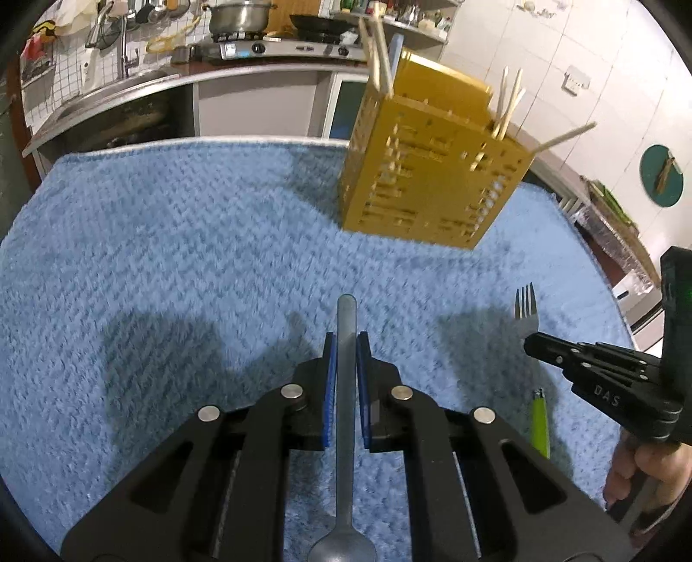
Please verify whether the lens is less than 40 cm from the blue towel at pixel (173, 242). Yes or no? yes
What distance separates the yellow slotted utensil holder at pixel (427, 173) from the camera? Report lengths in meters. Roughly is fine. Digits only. 0.19
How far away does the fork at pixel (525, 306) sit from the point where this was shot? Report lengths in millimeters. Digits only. 160
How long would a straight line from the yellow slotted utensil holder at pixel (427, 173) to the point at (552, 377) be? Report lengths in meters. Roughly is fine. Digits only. 0.23
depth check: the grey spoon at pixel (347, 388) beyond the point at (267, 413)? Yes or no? yes
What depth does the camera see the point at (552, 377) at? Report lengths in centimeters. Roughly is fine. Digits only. 19
